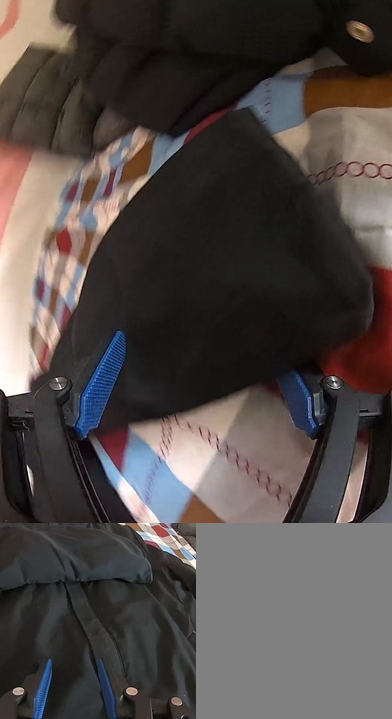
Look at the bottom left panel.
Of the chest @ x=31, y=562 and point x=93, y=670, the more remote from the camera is the chest @ x=31, y=562.
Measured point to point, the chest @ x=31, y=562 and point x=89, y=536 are 10.4 centimeters apart.
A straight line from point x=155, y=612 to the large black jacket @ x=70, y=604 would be 12.3 centimeters long.
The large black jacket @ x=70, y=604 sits 18.8 centimeters from the camera.
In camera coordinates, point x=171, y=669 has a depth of 16.6 centimeters.
